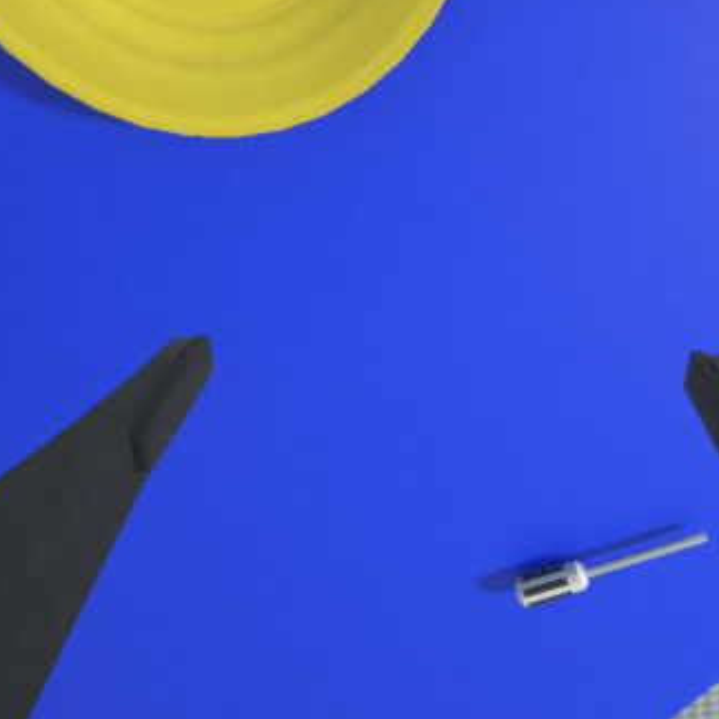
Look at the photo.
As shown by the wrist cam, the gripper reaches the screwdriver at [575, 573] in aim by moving down.
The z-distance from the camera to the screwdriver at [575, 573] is 40.2 cm.
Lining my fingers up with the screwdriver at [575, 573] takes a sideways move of 7.2 cm to the right.
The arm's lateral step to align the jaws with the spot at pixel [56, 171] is 17.9 cm to the left.
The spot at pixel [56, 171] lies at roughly 31.6 cm from the camera.
